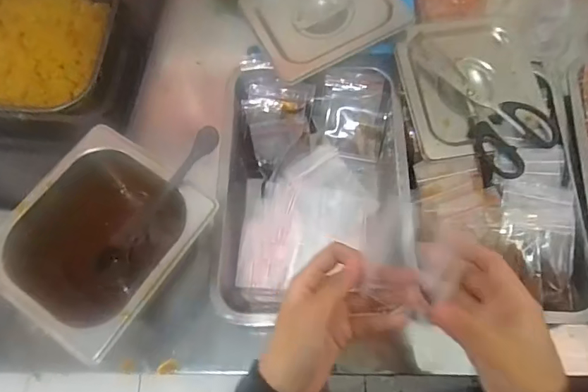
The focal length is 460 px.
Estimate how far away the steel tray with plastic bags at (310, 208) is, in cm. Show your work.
Edges: (254, 46), (254, 325)
True size parallel to the image plane ≈ 31.9 cm
Apparent size = 325 - 46 = 279 px
Depth = focal length * true size / apparent size = 460 * 31.9 / 279 = 52.6 cm
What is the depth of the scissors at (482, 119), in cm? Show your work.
Edges: (414, 77), (560, 140)
True size parallel to the image plane ≈ 18.2 cm
Apparent size = sqrt((560 - 414)^2 + (140 - 77)^2) = 159 px
Depth = focal length * true size / apparent size = 460 * 18.2 / 159 = 52.7 cm
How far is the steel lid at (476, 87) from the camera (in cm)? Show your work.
Edges: (403, 89), (541, 89)
True size parallel to the image plane ≈ 16.1 cm
Apparent size = 541 - 403 = 138 px
Depth = focal length * true size / apparent size = 460 * 16.1 / 138 = 53.7 cm
